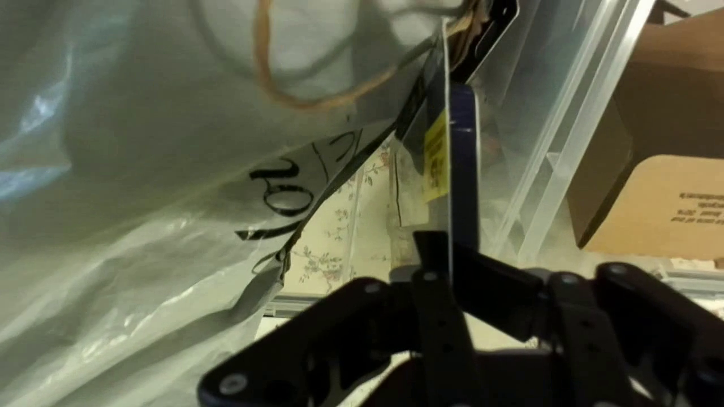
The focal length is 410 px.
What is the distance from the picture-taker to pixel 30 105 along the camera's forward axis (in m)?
0.12

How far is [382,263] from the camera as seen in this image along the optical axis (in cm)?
66.1

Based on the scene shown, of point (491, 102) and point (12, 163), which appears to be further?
point (491, 102)

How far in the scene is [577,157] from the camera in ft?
0.88

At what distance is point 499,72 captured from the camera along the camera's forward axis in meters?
0.33

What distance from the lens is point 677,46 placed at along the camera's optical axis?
45.0 centimetres

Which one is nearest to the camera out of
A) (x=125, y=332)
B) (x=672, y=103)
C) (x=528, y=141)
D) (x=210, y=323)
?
(x=125, y=332)

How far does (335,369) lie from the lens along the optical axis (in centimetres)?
10.5

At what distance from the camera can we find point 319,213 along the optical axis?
0.61 metres

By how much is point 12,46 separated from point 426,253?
136 millimetres

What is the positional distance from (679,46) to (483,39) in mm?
314

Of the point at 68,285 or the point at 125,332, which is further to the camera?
the point at 125,332

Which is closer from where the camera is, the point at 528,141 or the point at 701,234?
the point at 528,141

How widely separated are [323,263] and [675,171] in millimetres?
483

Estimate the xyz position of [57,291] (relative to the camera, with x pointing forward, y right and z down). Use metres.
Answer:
(0.149, -0.110, 0.031)

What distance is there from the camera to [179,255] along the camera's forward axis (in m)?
0.17

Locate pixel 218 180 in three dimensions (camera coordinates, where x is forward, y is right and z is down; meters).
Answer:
(0.161, -0.057, -0.010)

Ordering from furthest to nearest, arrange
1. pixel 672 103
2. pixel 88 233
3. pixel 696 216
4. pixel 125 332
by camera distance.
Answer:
pixel 672 103
pixel 696 216
pixel 125 332
pixel 88 233

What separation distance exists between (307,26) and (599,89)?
0.605 feet

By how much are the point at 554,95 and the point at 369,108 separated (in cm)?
14.3

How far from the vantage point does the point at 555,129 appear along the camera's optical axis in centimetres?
26.4

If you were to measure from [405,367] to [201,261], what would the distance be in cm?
12.1

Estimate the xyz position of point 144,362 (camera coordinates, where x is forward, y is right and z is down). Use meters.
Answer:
(0.197, -0.105, 0.075)
